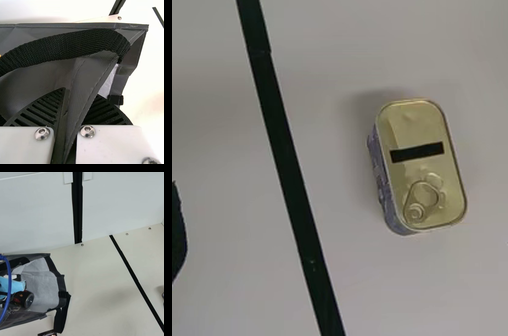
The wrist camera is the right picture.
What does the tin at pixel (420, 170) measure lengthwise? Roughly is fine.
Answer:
About 101 mm, I think.
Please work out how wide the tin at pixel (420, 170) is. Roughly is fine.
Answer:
I'd estimate 64 mm.
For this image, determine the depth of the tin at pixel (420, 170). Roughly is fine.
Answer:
The camera is 361 mm from the tin at pixel (420, 170).
